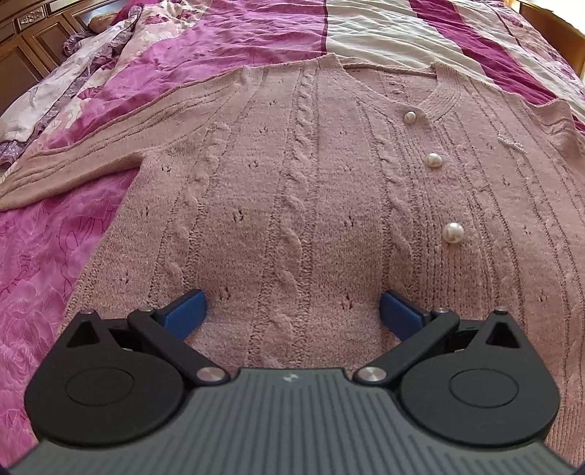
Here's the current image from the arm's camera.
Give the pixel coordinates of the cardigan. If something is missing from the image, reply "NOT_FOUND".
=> 311,204
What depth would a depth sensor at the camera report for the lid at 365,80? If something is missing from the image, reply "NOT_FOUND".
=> NOT_FOUND
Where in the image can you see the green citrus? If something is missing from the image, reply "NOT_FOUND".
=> NOT_FOUND
